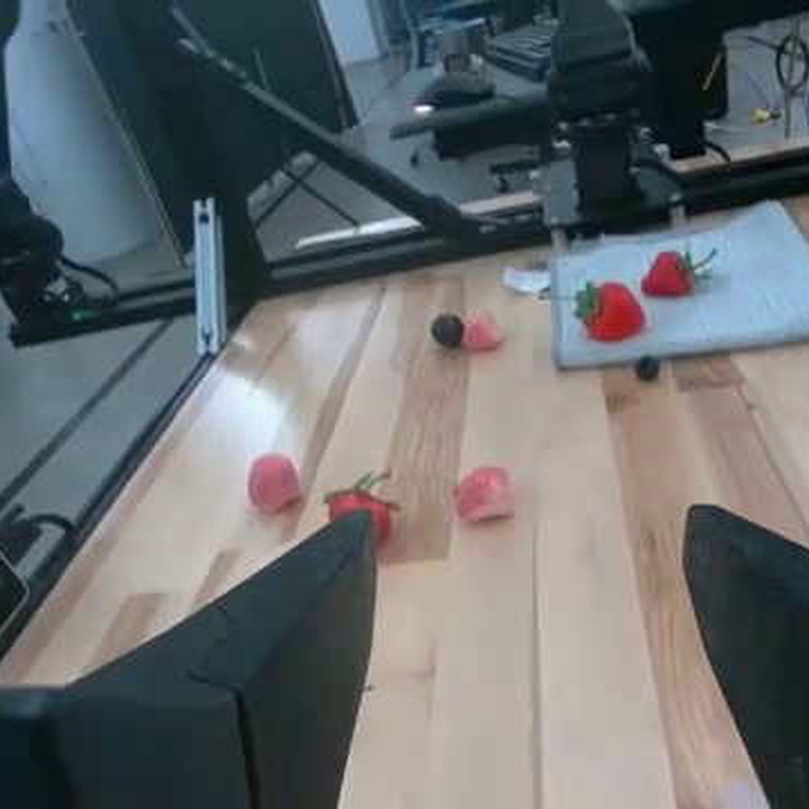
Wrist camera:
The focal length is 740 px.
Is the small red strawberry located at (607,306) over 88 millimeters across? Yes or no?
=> No.
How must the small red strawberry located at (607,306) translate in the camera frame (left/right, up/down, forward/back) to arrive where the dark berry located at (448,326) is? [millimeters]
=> 104 millimeters left, 6 millimeters down, 67 millimeters forward.
